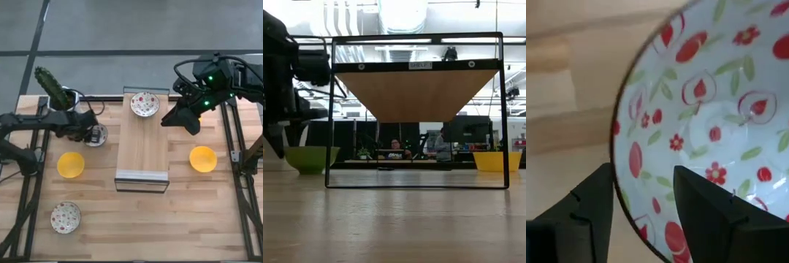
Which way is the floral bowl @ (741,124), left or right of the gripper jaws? right
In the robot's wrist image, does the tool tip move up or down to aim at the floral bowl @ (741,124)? up
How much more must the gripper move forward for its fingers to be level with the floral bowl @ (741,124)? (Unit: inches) 1.3
